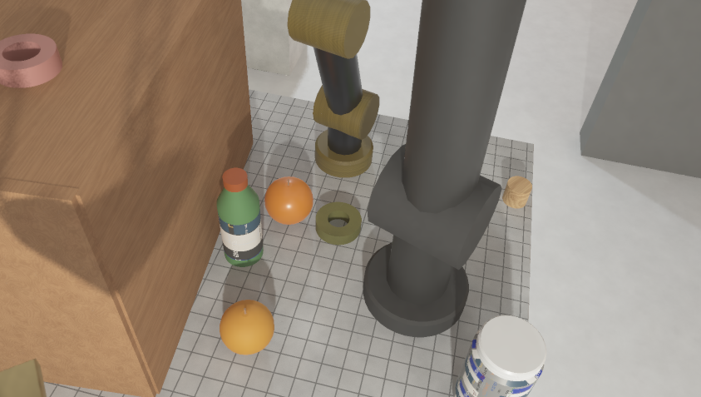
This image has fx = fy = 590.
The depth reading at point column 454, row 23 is forty-five centimetres.
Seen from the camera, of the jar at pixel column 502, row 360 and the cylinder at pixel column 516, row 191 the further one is the cylinder.
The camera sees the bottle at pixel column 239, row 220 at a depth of seventy-five centimetres.
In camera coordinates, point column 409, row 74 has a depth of two hundred twenty centimetres.
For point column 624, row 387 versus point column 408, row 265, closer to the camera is point column 408, row 265.
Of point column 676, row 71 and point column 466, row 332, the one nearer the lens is point column 466, row 332.
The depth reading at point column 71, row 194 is forty-four centimetres.
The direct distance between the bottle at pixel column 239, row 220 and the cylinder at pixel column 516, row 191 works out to forty-two centimetres.
